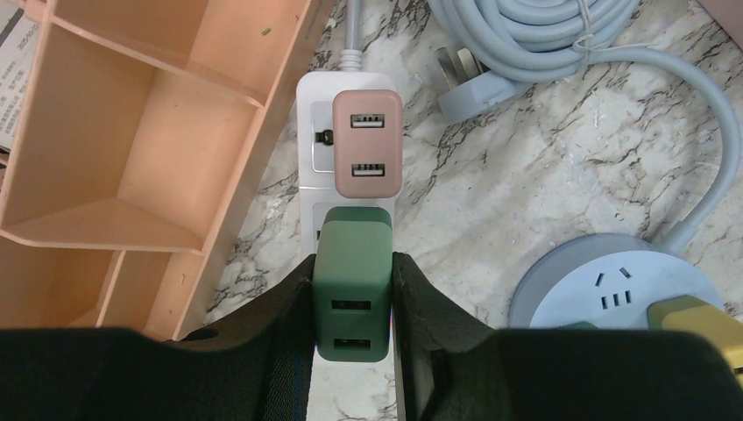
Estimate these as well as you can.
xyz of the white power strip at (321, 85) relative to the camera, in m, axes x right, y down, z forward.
(-0.025, -0.061, 0.179)
